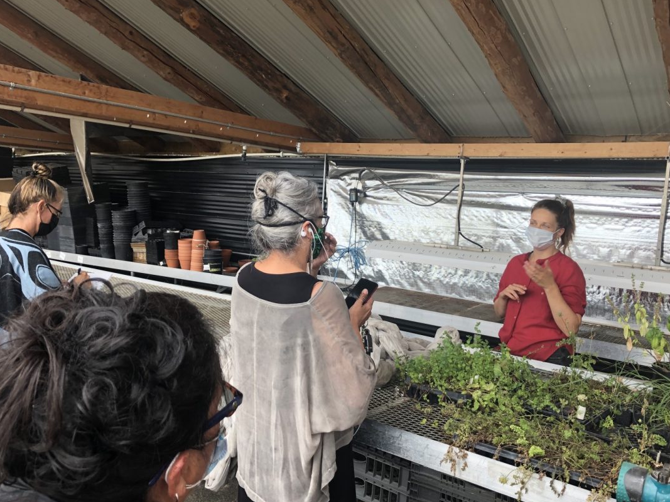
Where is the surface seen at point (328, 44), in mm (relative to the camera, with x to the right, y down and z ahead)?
(-47, -1521, 3738)

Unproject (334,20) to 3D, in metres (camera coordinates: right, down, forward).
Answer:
(-0.01, -1.65, 3.64)

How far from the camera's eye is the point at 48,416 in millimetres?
563

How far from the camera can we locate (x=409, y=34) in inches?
143

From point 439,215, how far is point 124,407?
14.5ft

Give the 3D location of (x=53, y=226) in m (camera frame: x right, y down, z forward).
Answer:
(-1.48, -0.13, 2.63)

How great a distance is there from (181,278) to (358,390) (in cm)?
435

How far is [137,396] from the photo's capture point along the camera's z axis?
0.60 m

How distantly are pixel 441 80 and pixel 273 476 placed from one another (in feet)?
11.0

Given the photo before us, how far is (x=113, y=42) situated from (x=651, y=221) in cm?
485

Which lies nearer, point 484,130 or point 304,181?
point 304,181

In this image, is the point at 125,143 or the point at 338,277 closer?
the point at 338,277

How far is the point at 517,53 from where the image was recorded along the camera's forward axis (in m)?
3.32

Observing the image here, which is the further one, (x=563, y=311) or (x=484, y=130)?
(x=484, y=130)

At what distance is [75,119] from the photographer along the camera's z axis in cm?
371

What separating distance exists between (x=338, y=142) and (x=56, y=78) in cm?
244

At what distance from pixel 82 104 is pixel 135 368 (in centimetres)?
335

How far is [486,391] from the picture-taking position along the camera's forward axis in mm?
1923

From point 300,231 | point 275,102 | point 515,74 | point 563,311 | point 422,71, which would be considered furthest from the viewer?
point 275,102

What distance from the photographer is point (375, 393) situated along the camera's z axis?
215 cm

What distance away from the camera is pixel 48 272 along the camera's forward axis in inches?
93.4

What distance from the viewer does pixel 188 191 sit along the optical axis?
6664 millimetres

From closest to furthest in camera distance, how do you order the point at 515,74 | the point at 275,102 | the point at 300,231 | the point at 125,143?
the point at 300,231
the point at 515,74
the point at 275,102
the point at 125,143
